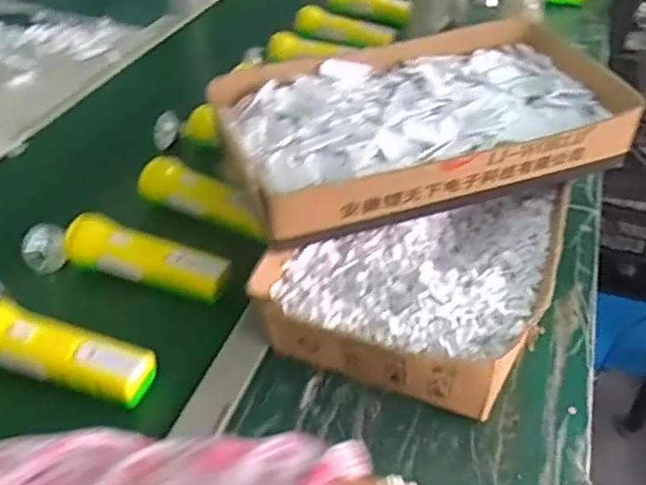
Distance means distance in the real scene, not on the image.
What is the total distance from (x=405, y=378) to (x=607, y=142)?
1.207 ft

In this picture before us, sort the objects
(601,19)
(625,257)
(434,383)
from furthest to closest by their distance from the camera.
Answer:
(625,257) > (601,19) > (434,383)

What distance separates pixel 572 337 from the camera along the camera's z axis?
0.620m

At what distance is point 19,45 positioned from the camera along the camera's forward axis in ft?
3.552

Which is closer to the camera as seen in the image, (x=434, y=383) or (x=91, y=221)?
(x=434, y=383)

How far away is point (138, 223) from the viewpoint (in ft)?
3.365

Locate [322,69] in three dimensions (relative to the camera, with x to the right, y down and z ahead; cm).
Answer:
(0.1, -19.3, 72.5)

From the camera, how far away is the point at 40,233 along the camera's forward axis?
705mm

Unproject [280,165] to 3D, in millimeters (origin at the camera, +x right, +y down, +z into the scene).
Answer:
(-38, -71, 604)

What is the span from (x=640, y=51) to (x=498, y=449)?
112.6 cm

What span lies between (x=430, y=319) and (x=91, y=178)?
0.619 metres

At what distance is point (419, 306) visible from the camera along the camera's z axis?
55.5 cm

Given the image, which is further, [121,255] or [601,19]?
[601,19]

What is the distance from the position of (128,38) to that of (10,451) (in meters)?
0.885

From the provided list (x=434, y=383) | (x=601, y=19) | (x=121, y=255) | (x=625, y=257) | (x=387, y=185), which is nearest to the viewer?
(x=434, y=383)

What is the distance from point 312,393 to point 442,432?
0.118m

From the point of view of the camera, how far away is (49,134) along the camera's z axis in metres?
0.920

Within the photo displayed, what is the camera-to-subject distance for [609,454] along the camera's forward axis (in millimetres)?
1278

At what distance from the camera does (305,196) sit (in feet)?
1.853

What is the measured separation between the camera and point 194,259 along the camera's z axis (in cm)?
66.2

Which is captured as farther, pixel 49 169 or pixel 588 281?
pixel 49 169

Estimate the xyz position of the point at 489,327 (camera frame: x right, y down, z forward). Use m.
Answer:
(0.146, 0.074, 0.545)

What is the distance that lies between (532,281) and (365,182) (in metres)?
0.185
